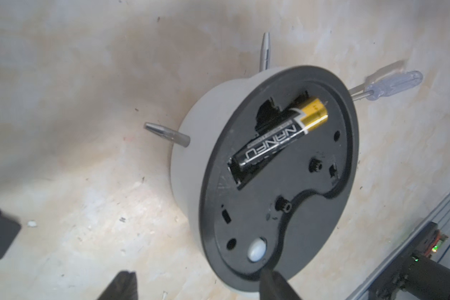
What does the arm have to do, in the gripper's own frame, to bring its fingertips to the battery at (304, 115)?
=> Right 54 millimeters, then up 45 millimeters, then forward 44 millimeters.
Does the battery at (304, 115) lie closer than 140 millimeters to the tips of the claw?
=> Yep.
